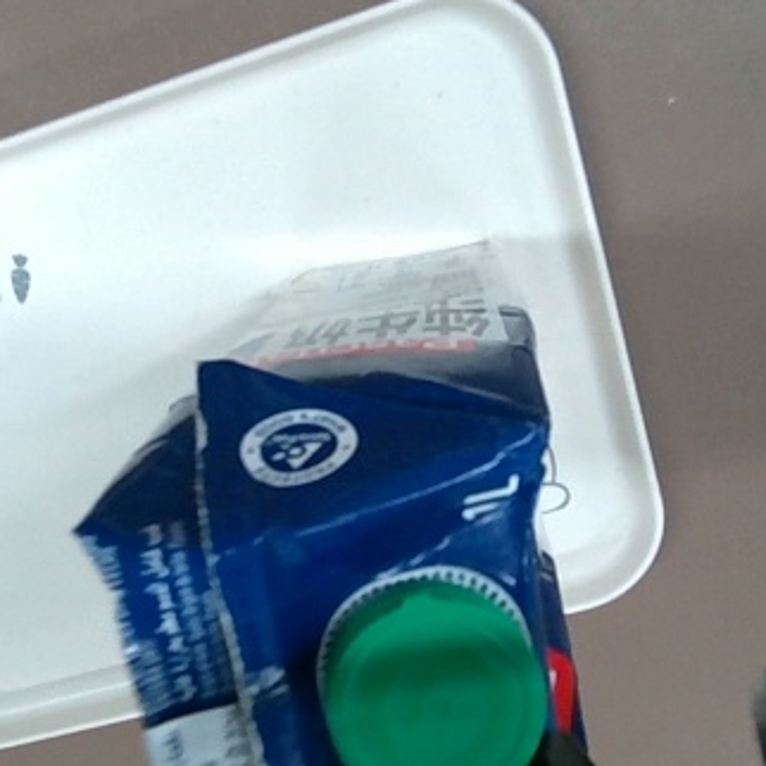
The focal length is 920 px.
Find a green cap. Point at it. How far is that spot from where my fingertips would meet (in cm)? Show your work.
Where the fingertips would meet: at (256, 733), depth ≈ 16.4 cm
Green cap: at (436, 693), depth ≈ 12.2 cm
Ahead = object depth − fingertip depth = 12.2 − 16.4 = -4.2 cm
Right of the fingertips ≈ 2.7 cm
Down from the fingertips ≈ -2.1 cm
Total distance = √(ahead² + right² + down²) = √((-4.2)² + 2.7² + (-2.1)²) = 5.4 cm
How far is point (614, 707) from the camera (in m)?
0.359
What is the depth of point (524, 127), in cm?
29.4
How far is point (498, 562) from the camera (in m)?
0.128
